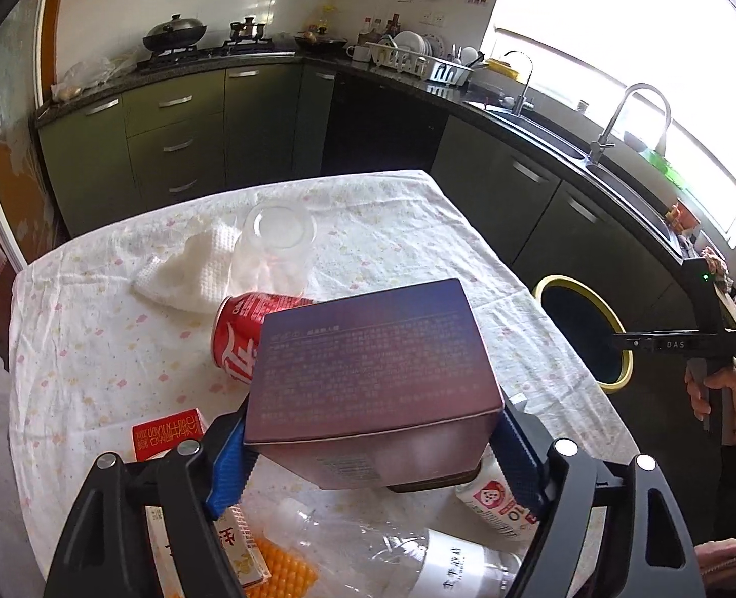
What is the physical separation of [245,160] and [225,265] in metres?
1.398

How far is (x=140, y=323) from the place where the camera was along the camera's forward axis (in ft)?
0.749

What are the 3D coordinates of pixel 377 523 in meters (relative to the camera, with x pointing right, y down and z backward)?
(0.006, 0.151, -0.171)

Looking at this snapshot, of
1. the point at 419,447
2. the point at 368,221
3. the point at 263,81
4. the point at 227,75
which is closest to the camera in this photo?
the point at 419,447

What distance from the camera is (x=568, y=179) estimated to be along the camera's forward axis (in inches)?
25.14

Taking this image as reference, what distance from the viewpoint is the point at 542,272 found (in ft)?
2.672

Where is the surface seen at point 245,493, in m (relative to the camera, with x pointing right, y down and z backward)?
(-0.082, 0.129, -0.166)

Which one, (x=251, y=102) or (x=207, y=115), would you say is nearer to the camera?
(x=207, y=115)

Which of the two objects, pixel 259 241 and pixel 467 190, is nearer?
pixel 259 241

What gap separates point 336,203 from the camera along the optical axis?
1.250 feet

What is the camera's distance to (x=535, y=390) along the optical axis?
0.266 m

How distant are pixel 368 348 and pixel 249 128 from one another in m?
1.538

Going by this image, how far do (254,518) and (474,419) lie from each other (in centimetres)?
17.1

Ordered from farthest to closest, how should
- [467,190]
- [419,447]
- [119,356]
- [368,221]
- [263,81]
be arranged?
[263,81] > [467,190] > [368,221] > [119,356] > [419,447]

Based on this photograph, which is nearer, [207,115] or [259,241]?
[259,241]

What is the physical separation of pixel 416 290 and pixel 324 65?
143.0 cm

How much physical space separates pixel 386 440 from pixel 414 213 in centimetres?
37.1

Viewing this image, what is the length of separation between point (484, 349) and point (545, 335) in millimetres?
286

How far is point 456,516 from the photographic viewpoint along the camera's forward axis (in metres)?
0.180

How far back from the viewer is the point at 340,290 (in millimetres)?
301

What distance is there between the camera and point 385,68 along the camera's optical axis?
1.107 metres

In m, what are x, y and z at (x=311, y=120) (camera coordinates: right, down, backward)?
(-0.274, -0.865, -1.316)

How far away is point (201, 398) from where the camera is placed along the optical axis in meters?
0.203
